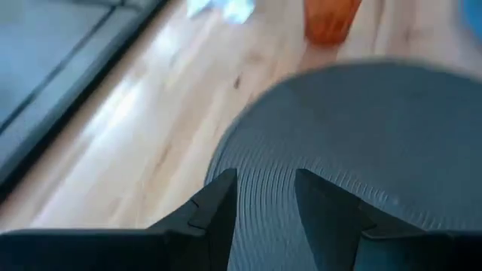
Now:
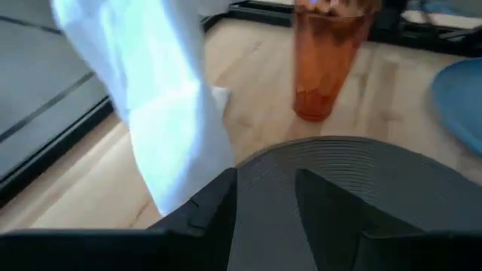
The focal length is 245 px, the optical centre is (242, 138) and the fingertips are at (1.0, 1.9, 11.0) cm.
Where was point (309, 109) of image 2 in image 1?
[322, 35]
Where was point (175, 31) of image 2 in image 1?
out of view
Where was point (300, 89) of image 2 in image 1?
[312, 13]
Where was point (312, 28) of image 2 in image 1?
out of view
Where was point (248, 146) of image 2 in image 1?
[260, 81]
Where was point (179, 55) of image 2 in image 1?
out of view
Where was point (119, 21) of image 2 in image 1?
out of view
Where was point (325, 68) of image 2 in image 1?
out of view
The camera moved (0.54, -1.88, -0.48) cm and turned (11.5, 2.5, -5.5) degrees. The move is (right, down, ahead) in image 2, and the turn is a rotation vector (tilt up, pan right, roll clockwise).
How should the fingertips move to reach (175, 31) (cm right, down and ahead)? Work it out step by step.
Same point in image 1: out of view, so can't triangulate
Estimated depth ~ 15.3 cm
Right of the camera = (x - centre x) * depth / focal length = (175 - 242) * 15.3 / 245 = -4.2 cm
Down from the camera = (y - centre y) * depth / focal length = (31 - 138) * 15.3 / 245 = -6.7 cm
From the fingertips = (right, down, depth) - fingertips = (-4.2, -6.7, 15.3) - (1.0, 1.9, 11.0) = (-5.2, -8.6, 4.3) cm
Is that point where the fingertips would close? no
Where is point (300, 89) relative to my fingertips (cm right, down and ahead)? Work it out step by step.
Same point in image 1: (312, 13)
Lens distortion: small, but the shift is too small to rely on once the turn is undone
Estimated depth ~ 33.8 cm
Right of the camera = (x - centre x) * depth / focal length = (300 - 242) * 33.8 / 245 = 8.0 cm
Down from the camera = (y - centre y) * depth / focal length = (89 - 138) * 33.8 / 245 = -6.8 cm
From the fingertips = (right, down, depth) - fingertips = (8.0, -6.8, 33.8) - (1.0, 1.9, 11.0) = (7.0, -8.7, 22.8) cm
Is that point where the fingertips would close? no
